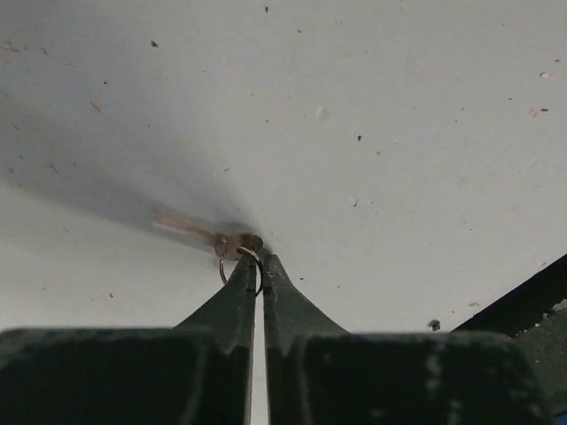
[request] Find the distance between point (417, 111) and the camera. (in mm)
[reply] About 107 millimetres from the camera.
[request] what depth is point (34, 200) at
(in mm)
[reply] The camera is 150 millimetres from point (34, 200).
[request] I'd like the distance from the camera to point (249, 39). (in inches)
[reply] About 4.0 inches from the camera.
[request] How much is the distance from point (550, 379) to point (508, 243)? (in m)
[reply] Somewhere around 0.081 metres.
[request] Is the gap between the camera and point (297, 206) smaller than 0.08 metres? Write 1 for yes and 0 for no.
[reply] 0
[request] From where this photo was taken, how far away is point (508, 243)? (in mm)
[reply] About 130 millimetres.
